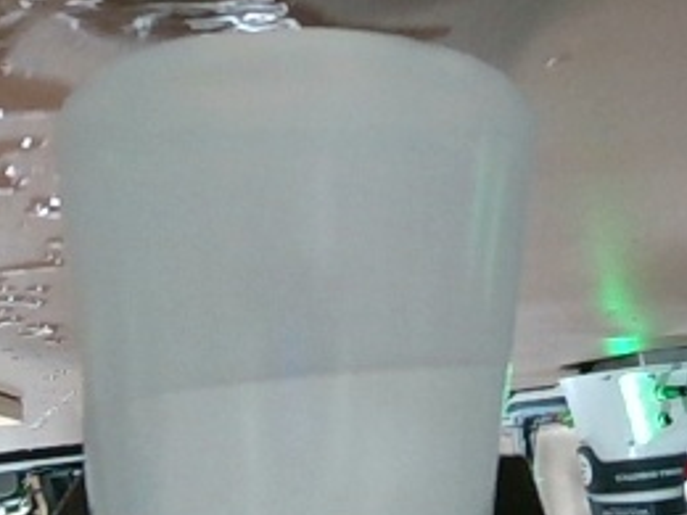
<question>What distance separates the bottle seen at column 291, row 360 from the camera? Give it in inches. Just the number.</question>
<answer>4.7</answer>
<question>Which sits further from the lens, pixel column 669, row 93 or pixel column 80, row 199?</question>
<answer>pixel column 669, row 93</answer>
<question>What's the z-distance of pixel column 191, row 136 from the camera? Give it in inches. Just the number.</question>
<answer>4.7</answer>
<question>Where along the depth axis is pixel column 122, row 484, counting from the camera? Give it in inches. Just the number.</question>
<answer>5.1</answer>
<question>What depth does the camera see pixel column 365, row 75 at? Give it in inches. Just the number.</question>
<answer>4.8</answer>
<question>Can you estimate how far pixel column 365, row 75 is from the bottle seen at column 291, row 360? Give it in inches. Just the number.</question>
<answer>1.4</answer>
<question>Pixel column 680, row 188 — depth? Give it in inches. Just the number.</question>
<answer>13.3</answer>
